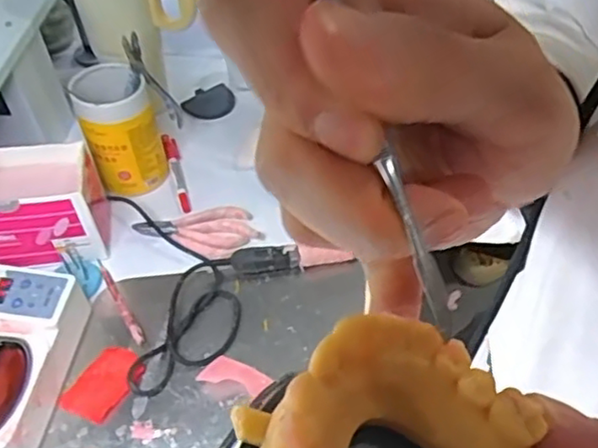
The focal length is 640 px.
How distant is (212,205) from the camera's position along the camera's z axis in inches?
31.09

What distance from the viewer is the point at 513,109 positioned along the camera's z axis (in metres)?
0.141

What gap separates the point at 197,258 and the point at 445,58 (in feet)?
2.077

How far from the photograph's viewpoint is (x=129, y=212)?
0.805 m

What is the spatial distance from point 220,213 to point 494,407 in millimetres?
668

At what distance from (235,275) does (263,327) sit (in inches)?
2.95

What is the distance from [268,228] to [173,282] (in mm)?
128

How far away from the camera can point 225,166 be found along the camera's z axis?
33.41 inches

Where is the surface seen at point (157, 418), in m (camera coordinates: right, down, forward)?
(-0.134, 0.187, 0.619)

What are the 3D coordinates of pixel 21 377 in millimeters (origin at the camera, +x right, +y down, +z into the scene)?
(-253, 144, 614)

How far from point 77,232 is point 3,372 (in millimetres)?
164

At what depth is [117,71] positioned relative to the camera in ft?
2.571

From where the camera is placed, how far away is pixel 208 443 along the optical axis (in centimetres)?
60.1

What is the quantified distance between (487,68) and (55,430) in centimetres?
59.5

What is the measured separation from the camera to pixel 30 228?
0.702 metres

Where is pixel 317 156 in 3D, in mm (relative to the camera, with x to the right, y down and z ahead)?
(4, -13, 134)

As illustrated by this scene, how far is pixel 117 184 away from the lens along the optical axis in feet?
2.639

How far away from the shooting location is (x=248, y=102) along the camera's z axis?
941 mm
